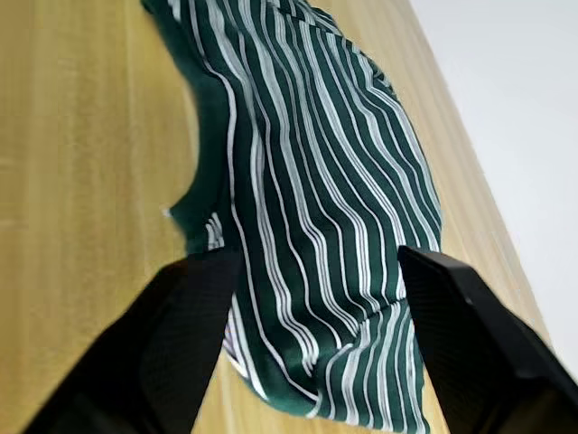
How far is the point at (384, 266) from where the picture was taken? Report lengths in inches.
about 9 in

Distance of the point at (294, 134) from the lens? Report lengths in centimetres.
about 22 cm

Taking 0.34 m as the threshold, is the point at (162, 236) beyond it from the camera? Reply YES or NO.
NO

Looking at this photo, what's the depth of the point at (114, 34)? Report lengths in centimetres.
about 16 cm

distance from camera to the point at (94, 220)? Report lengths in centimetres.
about 13 cm

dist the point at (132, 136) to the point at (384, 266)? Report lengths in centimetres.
about 20 cm

